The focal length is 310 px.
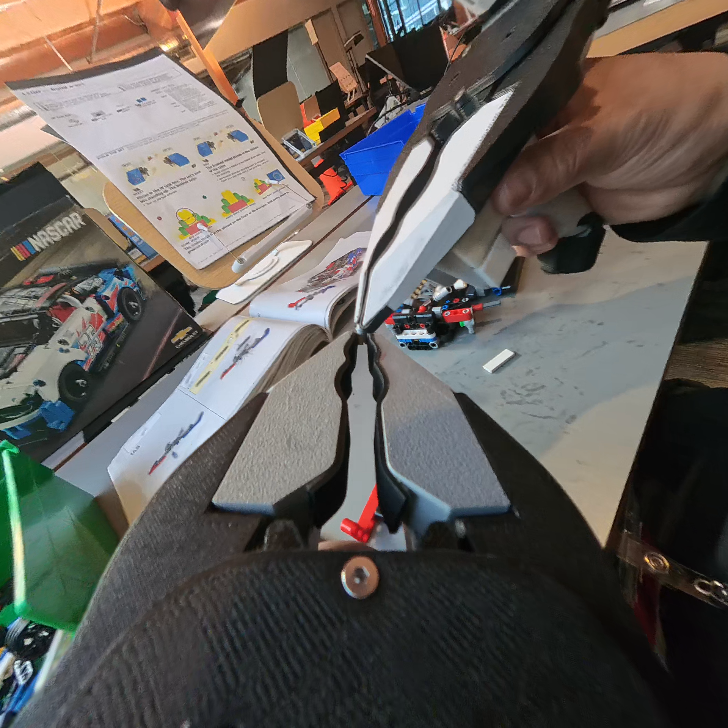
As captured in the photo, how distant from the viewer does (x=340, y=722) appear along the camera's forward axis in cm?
3.7

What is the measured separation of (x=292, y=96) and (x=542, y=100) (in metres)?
2.355

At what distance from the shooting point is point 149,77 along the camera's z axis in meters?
0.589

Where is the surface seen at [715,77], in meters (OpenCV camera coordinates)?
(0.138, -0.113, 0.120)

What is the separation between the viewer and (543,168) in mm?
124

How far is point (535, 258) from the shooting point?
307 millimetres

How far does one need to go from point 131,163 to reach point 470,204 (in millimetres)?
631

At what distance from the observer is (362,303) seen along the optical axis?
145 millimetres

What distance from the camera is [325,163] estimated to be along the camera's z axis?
2111 millimetres

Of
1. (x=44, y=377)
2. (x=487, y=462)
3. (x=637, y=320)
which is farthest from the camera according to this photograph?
(x=44, y=377)

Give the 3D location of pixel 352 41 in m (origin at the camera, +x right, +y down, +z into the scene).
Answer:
(-0.169, -4.864, 4.612)

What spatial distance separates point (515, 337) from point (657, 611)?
0.175 meters

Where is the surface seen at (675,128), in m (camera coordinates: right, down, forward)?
(0.127, -0.096, 0.124)

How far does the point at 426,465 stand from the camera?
0.240 feet

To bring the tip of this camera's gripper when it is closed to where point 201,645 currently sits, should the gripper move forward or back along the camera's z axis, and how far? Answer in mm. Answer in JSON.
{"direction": "back", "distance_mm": 110}

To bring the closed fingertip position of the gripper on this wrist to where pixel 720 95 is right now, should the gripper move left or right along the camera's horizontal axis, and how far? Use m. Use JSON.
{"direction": "right", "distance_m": 0.142}

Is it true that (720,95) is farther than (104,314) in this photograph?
No

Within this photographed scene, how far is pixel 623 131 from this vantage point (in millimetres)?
123

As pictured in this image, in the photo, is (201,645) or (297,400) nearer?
(201,645)

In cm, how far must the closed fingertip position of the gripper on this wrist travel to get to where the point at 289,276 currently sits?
49.7

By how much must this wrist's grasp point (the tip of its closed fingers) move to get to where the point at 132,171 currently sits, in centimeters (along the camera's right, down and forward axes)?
(-37.7, -29.8, 34.5)

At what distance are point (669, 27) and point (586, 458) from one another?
26.67 inches

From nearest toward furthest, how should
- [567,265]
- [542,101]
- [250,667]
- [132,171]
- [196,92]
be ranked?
[250,667] → [542,101] → [567,265] → [132,171] → [196,92]

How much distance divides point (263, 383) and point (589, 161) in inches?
11.31

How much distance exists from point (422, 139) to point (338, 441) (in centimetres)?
16.2

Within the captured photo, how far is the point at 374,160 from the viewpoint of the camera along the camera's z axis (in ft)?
2.019

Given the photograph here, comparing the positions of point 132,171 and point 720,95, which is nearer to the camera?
point 720,95
